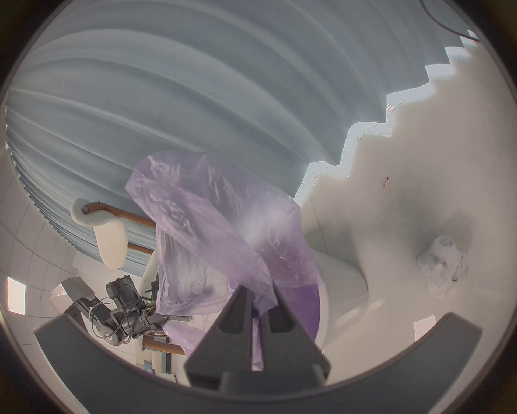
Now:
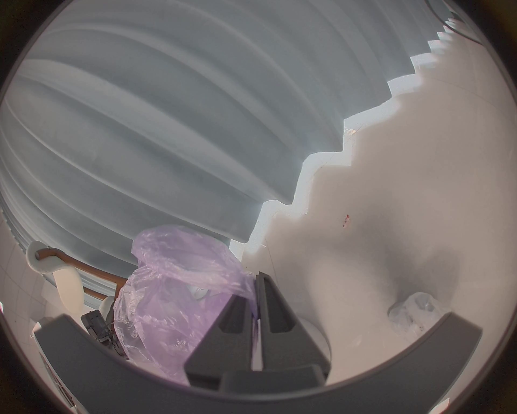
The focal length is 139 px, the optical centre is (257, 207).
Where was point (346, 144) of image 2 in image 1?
[388, 117]
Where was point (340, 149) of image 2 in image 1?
[383, 121]
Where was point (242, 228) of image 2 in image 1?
[290, 183]
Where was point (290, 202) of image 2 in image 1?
[337, 163]
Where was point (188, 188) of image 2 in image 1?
[247, 144]
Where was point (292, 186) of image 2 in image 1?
[339, 150]
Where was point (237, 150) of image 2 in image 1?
[299, 112]
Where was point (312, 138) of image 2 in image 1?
[359, 109]
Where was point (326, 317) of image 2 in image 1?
[363, 260]
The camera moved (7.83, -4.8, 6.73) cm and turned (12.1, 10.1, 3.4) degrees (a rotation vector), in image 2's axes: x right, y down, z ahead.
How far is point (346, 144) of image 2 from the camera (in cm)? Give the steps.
In image 1: (388, 117)
Lens distortion: too large to triangulate
Depth ~ 33.1 cm
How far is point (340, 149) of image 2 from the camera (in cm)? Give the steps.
In image 1: (383, 121)
Lens distortion: too large to triangulate
Depth ~ 33.6 cm
